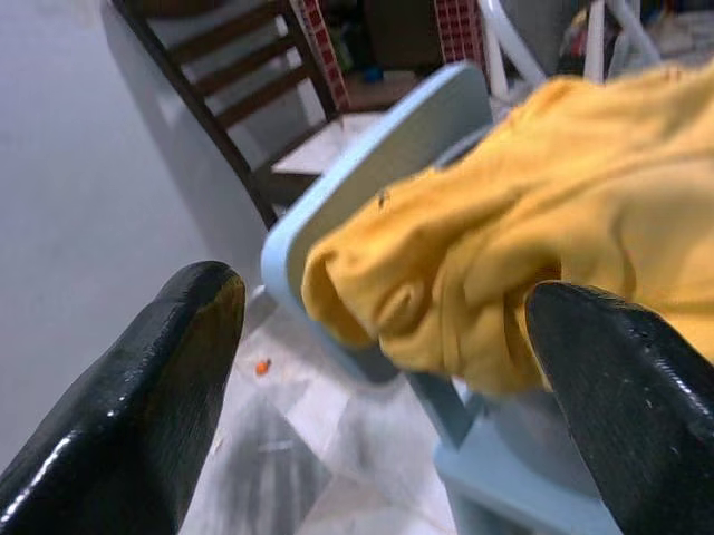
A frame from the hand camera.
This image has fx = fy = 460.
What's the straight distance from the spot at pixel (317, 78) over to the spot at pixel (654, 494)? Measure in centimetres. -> 127.1 centimetres
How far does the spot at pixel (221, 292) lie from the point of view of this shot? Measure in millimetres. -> 87 millimetres
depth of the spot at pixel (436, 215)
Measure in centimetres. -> 24.1 centimetres
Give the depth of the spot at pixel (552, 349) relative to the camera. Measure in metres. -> 0.096 metres
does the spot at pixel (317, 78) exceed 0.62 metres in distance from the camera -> Yes
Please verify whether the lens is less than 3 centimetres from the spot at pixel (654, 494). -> No
